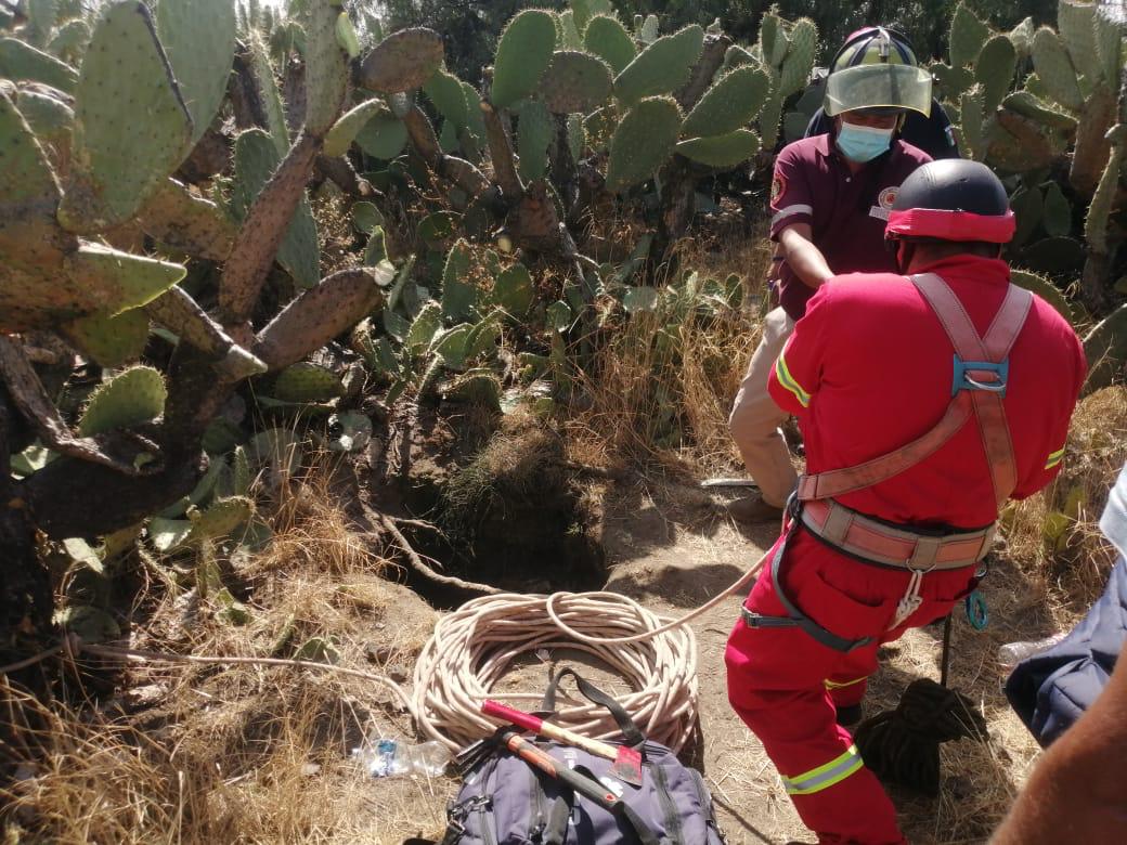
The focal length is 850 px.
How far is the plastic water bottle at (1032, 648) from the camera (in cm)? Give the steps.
Edge pixels: (1002, 668), (1066, 632)
True span across the line of sight: about 23.5 cm
Apparent span = sqrt((1066 - 1002)^2 + (668 - 632)^2) = 73 px
Distance from the camera = focal length * true span / apparent span = 850 * 23.5 / 73 = 273.6 cm
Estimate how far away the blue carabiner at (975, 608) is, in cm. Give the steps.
Edge pixels: (972, 591), (981, 631)
True span across the line of sight: about 10.1 cm
Apparent span = sqrt((981 - 972)^2 + (631 - 591)^2) = 41 px
Distance from the camera = focal length * true span / apparent span = 850 * 10.1 / 41 = 209.4 cm
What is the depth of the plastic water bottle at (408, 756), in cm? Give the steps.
Edge pixels: (353, 757), (451, 757)
True span across the line of sight: about 27.3 cm
Apparent span = 451 - 353 = 98 px
Distance from the camera = focal length * true span / apparent span = 850 * 27.3 / 98 = 236.8 cm
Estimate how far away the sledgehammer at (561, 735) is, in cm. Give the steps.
Edge pixels: (486, 699), (641, 773)
True span across the line of sight: about 42.2 cm
Apparent span = sqrt((641 - 486)^2 + (773 - 699)^2) = 172 px
Distance from the camera = focal length * true span / apparent span = 850 * 42.2 / 172 = 208.5 cm
